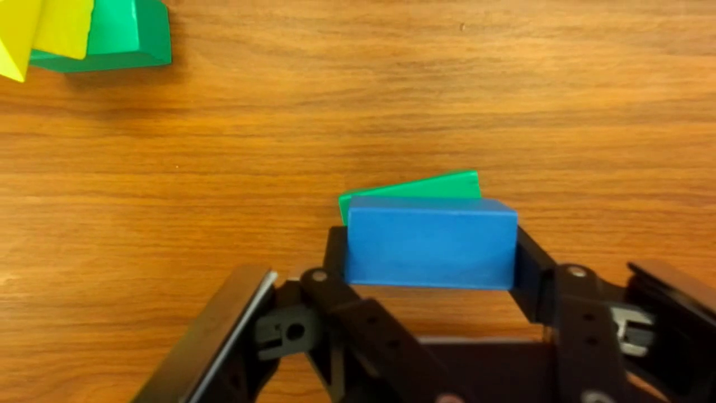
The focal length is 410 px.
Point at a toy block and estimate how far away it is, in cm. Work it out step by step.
Pixel: (430, 243)
Edge pixels: (347, 239), (515, 245)
Apparent size = √((515 − 347)² + (245 − 239)²) = 168 px
Physical size ≈ 6.1 cm
Distance = focal length × physical size ÷ apparent size = 410 × 6.1 ÷ 168 = 14.9 cm
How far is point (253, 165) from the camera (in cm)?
20.9
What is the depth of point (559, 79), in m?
0.19
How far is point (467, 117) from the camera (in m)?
0.20
